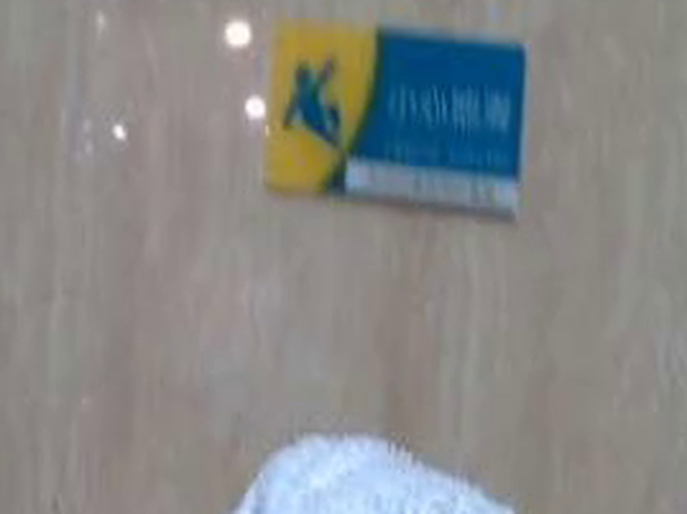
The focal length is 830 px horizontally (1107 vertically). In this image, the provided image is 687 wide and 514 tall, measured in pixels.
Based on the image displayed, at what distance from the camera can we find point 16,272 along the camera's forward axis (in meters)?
0.377

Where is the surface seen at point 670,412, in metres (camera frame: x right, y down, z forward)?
(0.149, 0.054, 0.396)

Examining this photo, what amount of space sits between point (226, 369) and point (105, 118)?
10.5cm

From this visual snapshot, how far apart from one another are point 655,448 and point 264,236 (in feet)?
0.637

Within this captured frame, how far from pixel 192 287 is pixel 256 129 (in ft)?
0.208

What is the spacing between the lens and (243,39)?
39.2 centimetres

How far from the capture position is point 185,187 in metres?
0.386

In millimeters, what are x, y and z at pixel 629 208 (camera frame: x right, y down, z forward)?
(131, -17, 401)

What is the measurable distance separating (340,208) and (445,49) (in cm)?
7.4

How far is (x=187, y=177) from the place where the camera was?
15.20 inches

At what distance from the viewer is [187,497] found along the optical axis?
1.236ft

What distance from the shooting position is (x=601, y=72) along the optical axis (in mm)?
403

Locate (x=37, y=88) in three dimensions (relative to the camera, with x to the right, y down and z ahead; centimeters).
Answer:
(-14.6, -6.0, 38.3)

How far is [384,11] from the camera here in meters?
0.397

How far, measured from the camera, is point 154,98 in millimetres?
387

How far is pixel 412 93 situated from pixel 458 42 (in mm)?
28

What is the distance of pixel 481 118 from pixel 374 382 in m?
0.105

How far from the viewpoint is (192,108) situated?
38.8 centimetres
